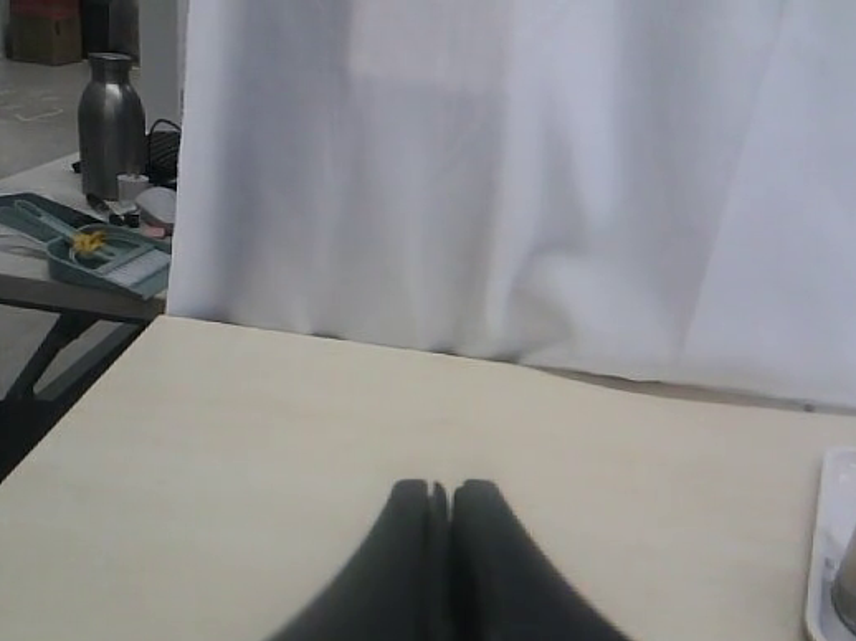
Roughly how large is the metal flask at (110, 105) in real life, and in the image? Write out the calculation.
Real span ≈ 17.5 cm
Opposite edges: (108, 53), (115, 199)
Apparent span = √((115 - 108)² + (199 - 53)²) = 146 px
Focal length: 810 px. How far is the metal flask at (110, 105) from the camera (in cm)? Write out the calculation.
Depth = focal length · real span / apparent span = 810 · 17.5 / 146 = 97.1 cm
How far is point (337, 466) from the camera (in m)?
0.530
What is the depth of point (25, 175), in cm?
104.5
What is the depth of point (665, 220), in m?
0.636
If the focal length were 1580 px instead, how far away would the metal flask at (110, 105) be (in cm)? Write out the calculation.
Depth = focal length · real span / apparent span = 1580 · 17.5 / 146 = 189.4 cm
